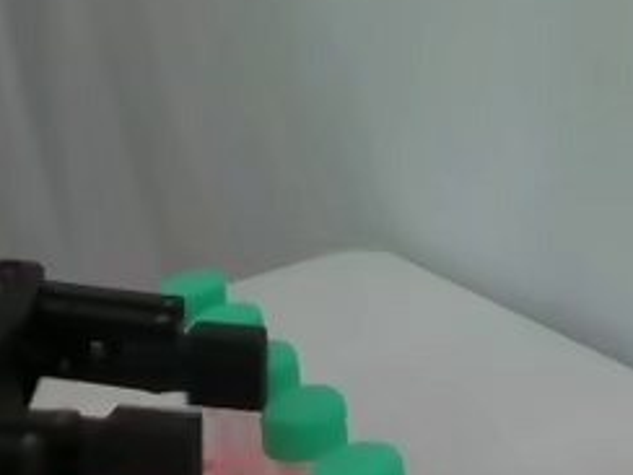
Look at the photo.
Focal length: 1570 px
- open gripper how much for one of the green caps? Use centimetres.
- 2.0 cm
